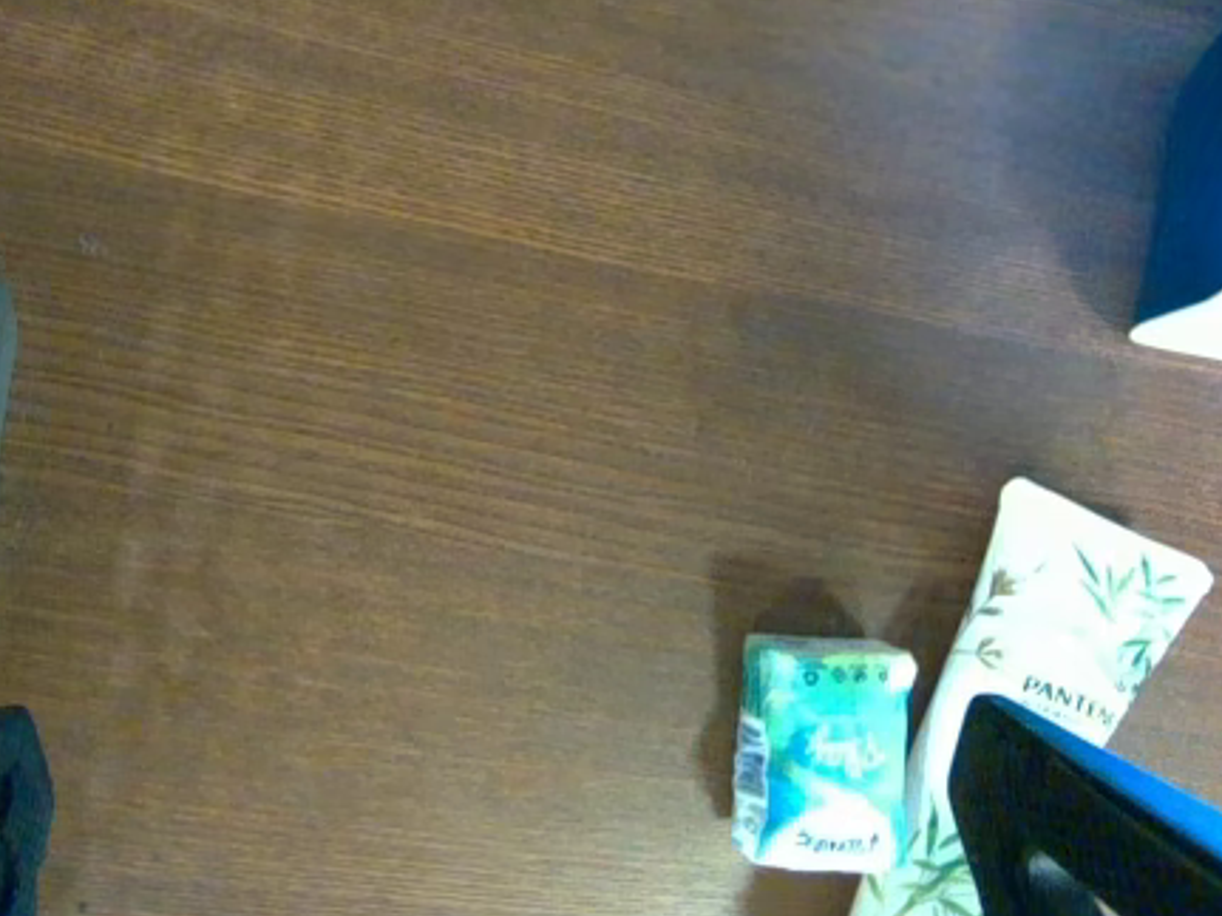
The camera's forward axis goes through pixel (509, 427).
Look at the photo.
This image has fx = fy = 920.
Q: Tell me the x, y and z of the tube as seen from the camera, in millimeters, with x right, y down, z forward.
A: (184, 70, 310)
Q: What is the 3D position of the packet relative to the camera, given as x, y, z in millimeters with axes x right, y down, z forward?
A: (102, 104, 298)
